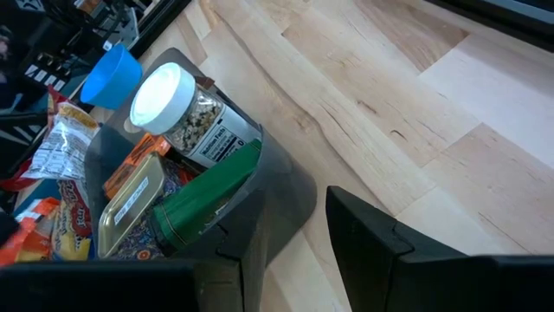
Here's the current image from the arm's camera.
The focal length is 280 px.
Is the grey bin at (277, 187) still farther away than 1.4 inches along the line the tool tip is pointing? Answer yes or no.

yes

Does the extended centerline of the gripper come within 1.3 inches of the green pouch at (203, 204)? Answer yes or no.

no

Find: distance between gripper tips and the white-lidded jar at (187, 109).

about 3.8 inches

Distance of the tin at (130, 204) from the gripper fingertips?

about 5.1 inches

How much approach distance remains between the fingertips and the green pouch at (203, 204)?

about 1.5 inches

